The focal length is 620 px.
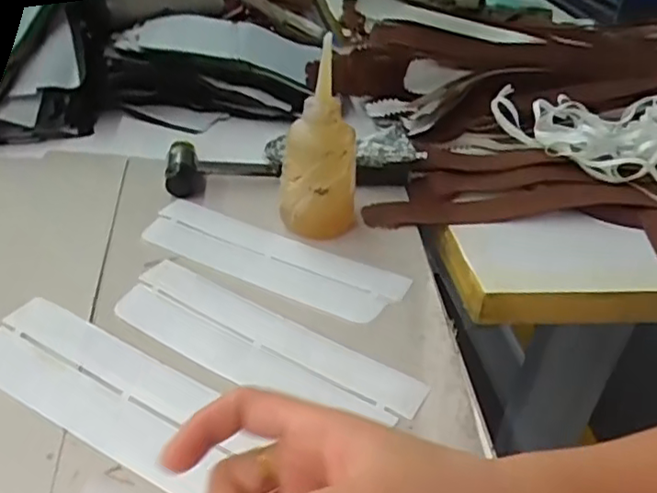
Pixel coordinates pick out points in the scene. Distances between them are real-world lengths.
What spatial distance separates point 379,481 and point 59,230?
37.5cm

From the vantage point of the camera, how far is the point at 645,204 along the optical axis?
0.617 meters

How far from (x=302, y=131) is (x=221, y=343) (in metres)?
0.183

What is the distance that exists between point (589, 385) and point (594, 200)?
699 mm

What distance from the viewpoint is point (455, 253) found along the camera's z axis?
56.6 centimetres

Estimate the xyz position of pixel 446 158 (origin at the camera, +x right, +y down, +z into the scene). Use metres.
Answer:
(0.126, -0.094, 0.660)

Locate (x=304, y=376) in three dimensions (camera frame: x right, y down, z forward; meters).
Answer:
(-0.016, 0.086, 0.406)

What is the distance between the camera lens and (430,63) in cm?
69.0

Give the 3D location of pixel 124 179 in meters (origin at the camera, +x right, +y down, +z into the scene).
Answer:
(-0.193, -0.063, 0.581)

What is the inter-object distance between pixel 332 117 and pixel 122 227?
7.70 inches

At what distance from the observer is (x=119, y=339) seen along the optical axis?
414 millimetres

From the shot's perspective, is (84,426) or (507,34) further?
(507,34)

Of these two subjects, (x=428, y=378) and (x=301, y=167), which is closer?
(x=428, y=378)

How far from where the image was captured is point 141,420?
364mm

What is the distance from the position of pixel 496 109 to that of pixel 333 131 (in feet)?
0.929

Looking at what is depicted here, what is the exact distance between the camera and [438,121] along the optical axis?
2.235ft

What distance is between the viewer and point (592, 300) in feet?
1.676

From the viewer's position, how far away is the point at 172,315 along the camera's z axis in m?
0.440

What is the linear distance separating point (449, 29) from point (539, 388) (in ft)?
2.407

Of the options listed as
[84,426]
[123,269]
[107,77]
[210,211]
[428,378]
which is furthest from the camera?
[107,77]

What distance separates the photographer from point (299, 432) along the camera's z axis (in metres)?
0.241

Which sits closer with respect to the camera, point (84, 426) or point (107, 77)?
point (84, 426)

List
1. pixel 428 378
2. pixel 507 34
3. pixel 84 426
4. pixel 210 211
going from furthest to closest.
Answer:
pixel 507 34 → pixel 210 211 → pixel 428 378 → pixel 84 426
